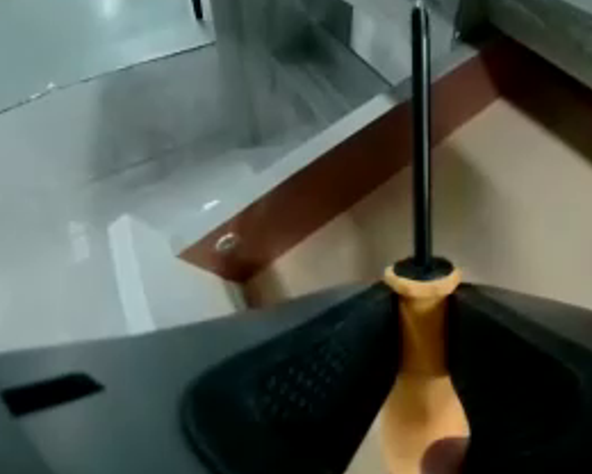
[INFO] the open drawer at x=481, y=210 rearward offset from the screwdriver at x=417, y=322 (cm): 6
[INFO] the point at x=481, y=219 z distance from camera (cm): 17
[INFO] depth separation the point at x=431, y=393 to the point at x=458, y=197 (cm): 7
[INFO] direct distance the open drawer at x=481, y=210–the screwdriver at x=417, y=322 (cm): 10
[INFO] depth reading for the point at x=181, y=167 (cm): 99
